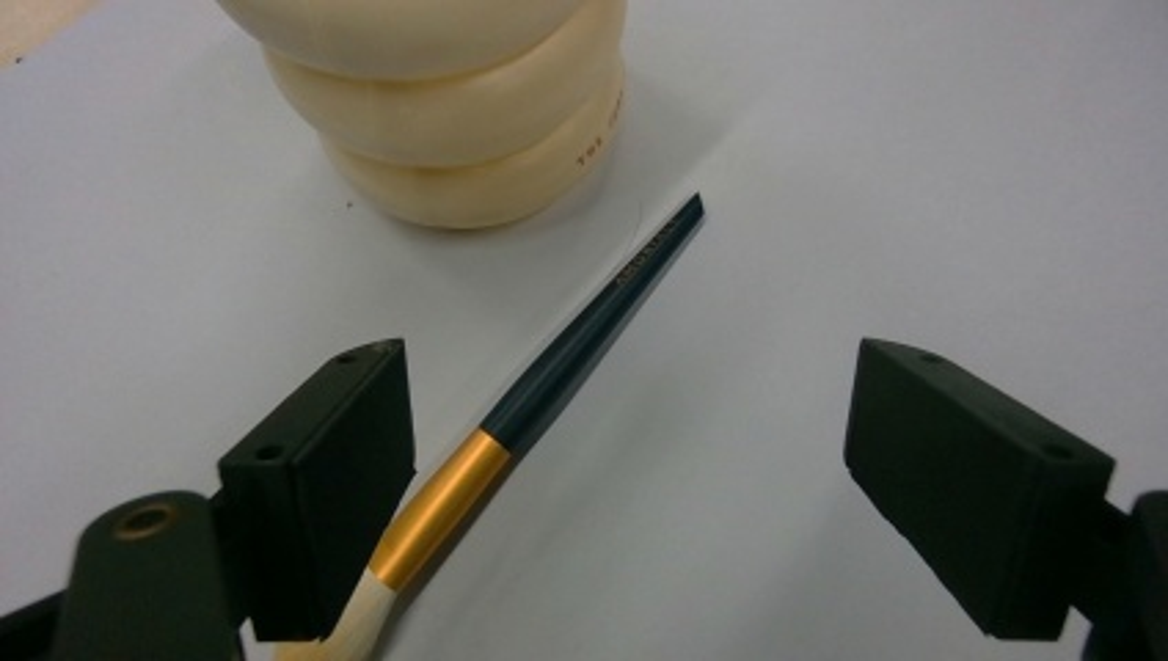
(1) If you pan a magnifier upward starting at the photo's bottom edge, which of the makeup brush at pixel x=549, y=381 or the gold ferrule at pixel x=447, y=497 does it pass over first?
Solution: the gold ferrule
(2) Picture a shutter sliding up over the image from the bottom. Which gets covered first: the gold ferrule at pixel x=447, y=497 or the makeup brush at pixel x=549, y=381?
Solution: the gold ferrule
